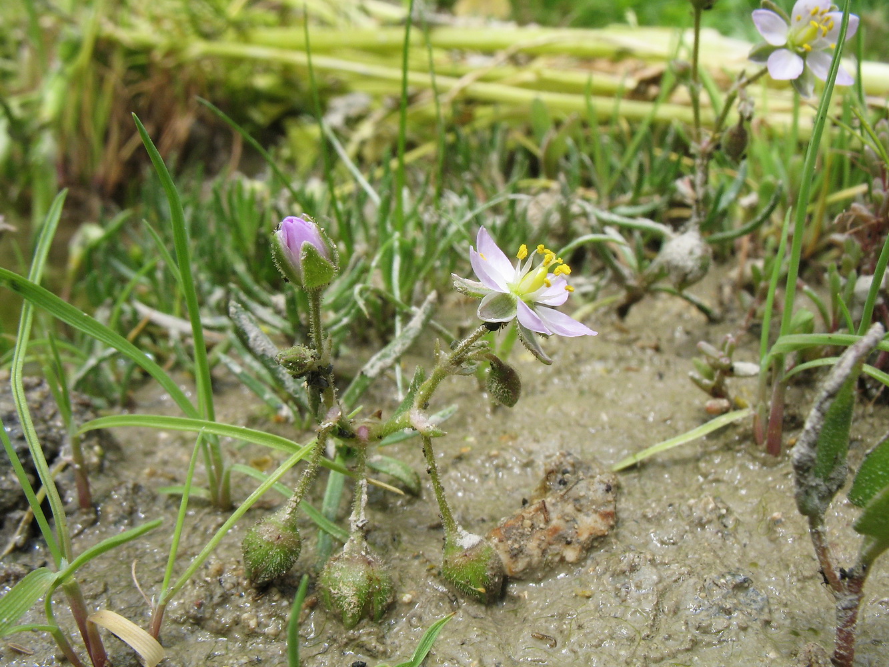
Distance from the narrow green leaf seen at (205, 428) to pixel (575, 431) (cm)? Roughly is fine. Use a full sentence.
A straight line from pixel (575, 431) to the narrow green leaf seen at (205, 428) would be 3 cm long.
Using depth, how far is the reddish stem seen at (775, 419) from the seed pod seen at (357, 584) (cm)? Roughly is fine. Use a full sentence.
The real-world distance between the reddish stem seen at (775, 419) and the seed pod seen at (357, 584) is approximately 3 cm.
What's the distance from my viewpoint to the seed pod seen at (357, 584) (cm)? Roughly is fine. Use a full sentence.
Measured from the camera, the seed pod seen at (357, 584) is 6 cm away.
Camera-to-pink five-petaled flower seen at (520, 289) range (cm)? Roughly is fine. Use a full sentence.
The pink five-petaled flower seen at (520, 289) has a depth from the camera of 6 cm.
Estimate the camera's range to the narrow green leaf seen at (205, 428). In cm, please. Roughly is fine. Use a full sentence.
The distance between the lens and the narrow green leaf seen at (205, 428) is 6 cm.
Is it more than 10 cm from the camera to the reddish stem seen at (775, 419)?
No
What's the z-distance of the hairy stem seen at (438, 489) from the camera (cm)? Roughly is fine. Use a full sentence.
The hairy stem seen at (438, 489) is at a depth of 6 cm.
